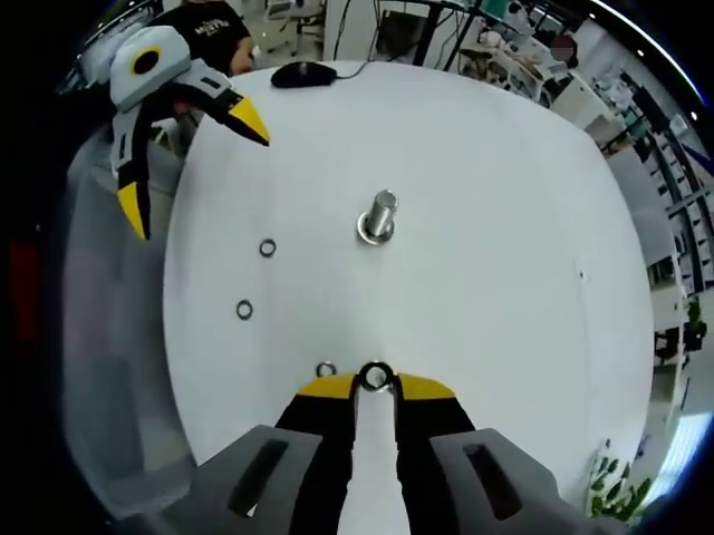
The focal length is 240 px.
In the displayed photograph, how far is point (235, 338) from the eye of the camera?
19.6cm

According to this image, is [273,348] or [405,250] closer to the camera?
[273,348]

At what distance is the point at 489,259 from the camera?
0.811 ft

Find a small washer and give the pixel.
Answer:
[377,376]

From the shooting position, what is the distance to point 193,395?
17.3cm

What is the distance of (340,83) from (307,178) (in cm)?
22.1

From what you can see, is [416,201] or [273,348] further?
[416,201]

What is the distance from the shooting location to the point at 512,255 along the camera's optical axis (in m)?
0.253

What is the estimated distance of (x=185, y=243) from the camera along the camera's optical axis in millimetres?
211

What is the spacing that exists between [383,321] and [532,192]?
1.018ft

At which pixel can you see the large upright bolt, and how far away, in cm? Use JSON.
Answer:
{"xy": [379, 216], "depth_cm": 18.6}

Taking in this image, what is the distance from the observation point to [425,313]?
0.731 ft

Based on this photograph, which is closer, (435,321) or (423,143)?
(435,321)

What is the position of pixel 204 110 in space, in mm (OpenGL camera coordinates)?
(-143, 144, -137)

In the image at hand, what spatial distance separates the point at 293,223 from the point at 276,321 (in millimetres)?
99

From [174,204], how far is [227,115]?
0.160 metres

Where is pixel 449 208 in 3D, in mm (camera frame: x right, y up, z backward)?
(97, 74, -257)

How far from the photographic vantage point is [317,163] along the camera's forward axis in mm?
252

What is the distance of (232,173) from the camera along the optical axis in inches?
9.36
